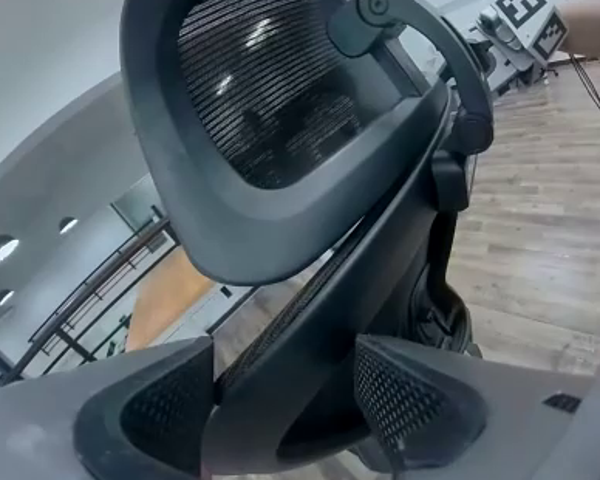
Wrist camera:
Q1. Find the real distance, not the image one, between the point at (238, 291) and the point at (463, 251). [metres]
A1. 1.87

Q2. which of the point at (463, 251) and the point at (238, 291) does the camera see from farther away
A2. point at (238, 291)

Q3. Camera-to-point at (119, 228) range? [metres]
A3. 6.39

Q4. Is the point at (489, 212) or the point at (133, 216) the nearer one?
A4. point at (489, 212)

Q5. Can you estimate how far the point at (107, 191) is from the point at (489, 212)? [metres]
A5. 7.93

Q6. If you measured straight from the point at (119, 228) to the point at (133, 216) with a ruler, what would you get? [metres]
A6. 0.64

